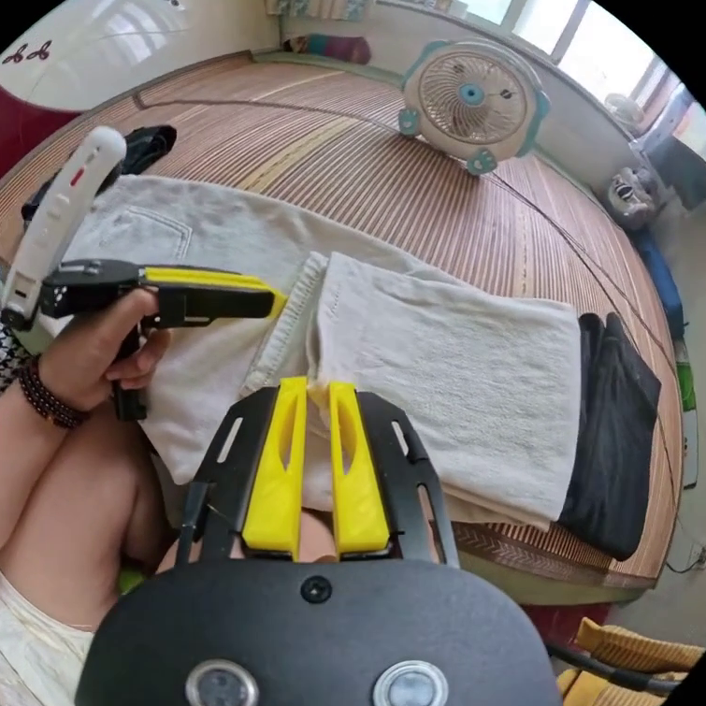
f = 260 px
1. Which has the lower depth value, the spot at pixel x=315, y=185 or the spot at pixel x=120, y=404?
Should be the spot at pixel x=120, y=404.
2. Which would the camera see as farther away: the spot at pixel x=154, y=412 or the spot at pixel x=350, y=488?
The farther one is the spot at pixel x=154, y=412.
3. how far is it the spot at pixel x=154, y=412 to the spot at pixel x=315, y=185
roughly 35.4 cm
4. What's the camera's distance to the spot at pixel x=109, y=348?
12.7 cm.
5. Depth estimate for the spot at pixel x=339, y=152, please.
38.9 cm, roughly.
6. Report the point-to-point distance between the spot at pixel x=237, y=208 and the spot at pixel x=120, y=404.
Somewhere around 24.9 cm.
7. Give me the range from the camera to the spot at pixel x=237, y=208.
Maybe 27.2 cm.
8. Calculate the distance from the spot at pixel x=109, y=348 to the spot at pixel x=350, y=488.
approx 17.6 cm
